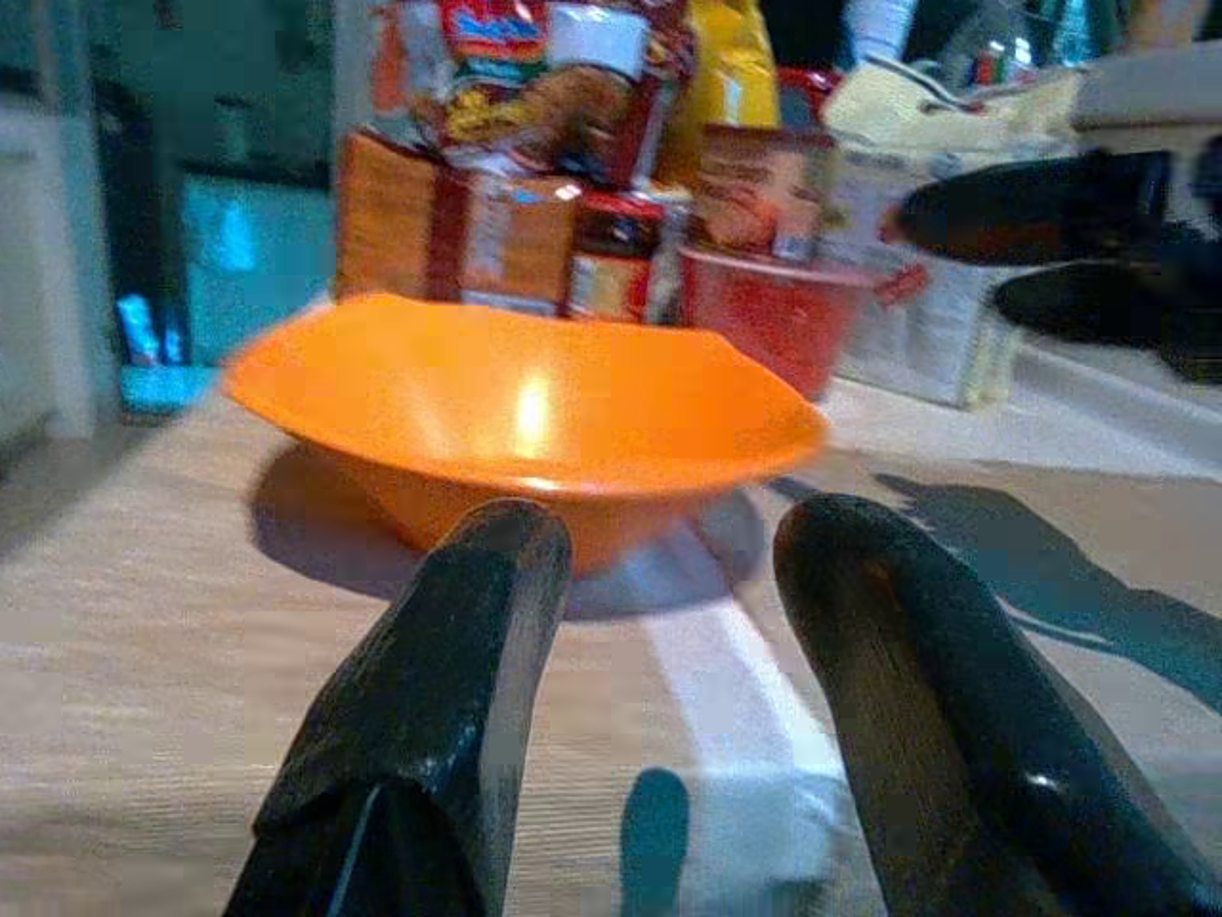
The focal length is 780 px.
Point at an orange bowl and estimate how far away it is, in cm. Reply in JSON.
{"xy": [451, 409], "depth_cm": 28.7}
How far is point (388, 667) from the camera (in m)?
0.07
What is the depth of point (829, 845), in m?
0.16
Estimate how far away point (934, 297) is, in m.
0.46
